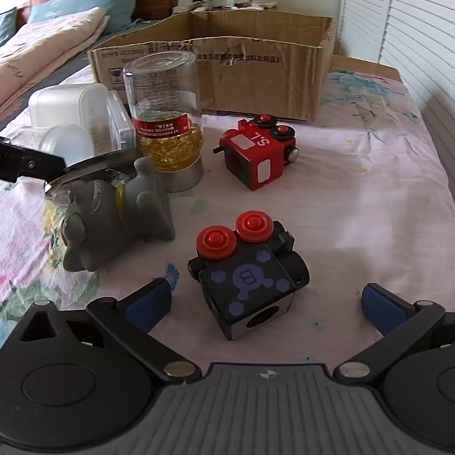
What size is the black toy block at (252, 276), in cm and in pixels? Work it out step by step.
Physical size ≈ 5.0 cm
Edges: (226, 227), (274, 318)
Size in pixels = √((274 - 226)² + (318 - 227)²) = 103 px
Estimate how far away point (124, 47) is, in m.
0.237
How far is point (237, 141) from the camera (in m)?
0.203
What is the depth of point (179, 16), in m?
0.392
